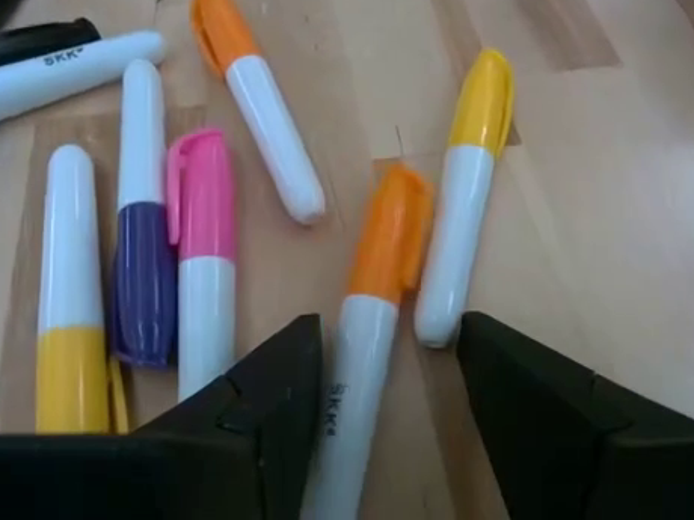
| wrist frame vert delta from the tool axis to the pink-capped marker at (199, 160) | Up by 0.038 m |
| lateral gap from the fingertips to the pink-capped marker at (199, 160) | Left by 0.042 m |
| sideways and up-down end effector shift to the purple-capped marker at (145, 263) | Left by 0.050 m, then up by 0.022 m |
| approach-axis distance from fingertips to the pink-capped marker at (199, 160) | 0.008 m |
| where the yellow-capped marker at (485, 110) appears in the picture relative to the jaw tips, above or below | Above |
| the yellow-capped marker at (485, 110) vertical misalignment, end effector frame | Up by 0.048 m |
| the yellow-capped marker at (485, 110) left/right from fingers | Right by 0.020 m |
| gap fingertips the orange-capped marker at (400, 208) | 0.030 m |
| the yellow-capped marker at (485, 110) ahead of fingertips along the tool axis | 0.017 m |
